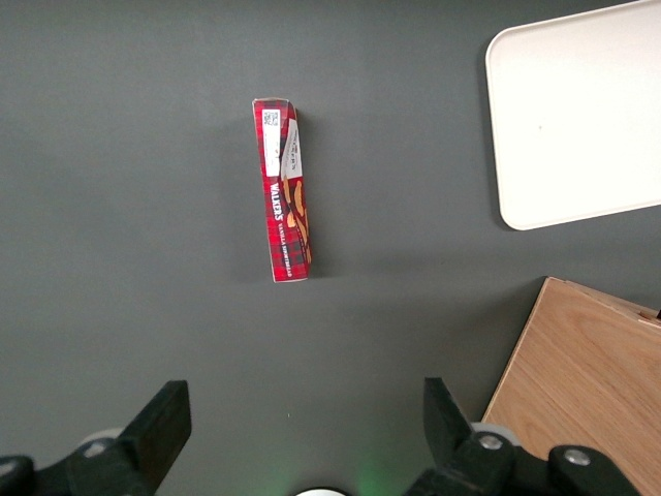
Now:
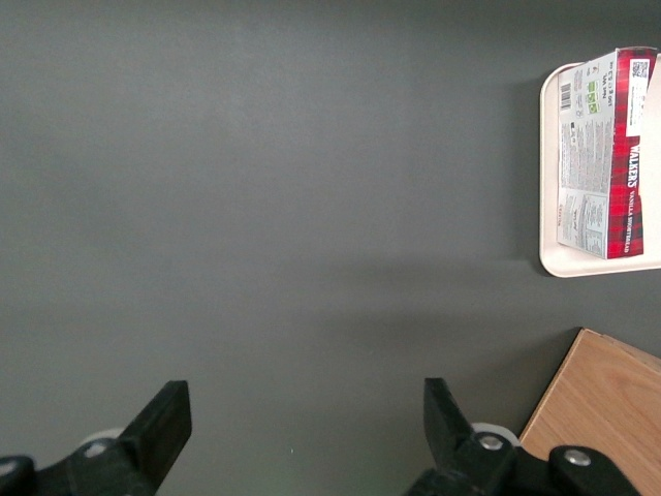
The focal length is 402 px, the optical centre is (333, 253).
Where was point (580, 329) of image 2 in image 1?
[545, 277]
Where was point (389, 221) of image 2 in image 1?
[357, 192]
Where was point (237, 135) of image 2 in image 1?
[206, 124]
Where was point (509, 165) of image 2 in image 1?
[463, 129]
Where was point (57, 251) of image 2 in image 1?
[51, 248]
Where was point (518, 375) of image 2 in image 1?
[492, 326]
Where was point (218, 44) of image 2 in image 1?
[180, 40]
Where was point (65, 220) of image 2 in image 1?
[55, 218]
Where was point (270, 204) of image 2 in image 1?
[243, 185]
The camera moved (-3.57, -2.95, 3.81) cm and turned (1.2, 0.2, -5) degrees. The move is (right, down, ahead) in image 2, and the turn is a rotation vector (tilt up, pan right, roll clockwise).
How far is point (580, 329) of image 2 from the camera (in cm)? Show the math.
In image 1: (545, 277)
Lens distortion: small
With the camera's turn undone = (545, 277) rotated by (-1.2, -0.2, 5) degrees = (540, 304)
Disparity in x = 540 - 580 = -40 px
Pixels from centre = 540 - 333 = 207 px
Depth = (focal length × move right - pixels from centre × move ahead) / disparity = (402 × (-3.57) - 207 × 3.81) / (-40) = (-1435.14 - 788.67) / (-40) = -2223.81 / (-40) = 55.6 cm
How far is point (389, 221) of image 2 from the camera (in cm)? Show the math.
In image 1: (357, 192)
Lens distortion: small
With the camera's turn undone = (357, 192) rotated by (-1.2, -0.2, 5) degrees = (360, 203)
Disparity in x = 360 - 389 = -29 px
Pixels from centre = 360 - 333 = 27 px
Depth = (focal length × move right - pixels from centre × move ahead) / disparity = (402 × (-3.57) - 27 × 3.81) / (-29) = (-1435.14 - 102.87) / (-29) = -1538.01 / (-29) = 53.0 cm
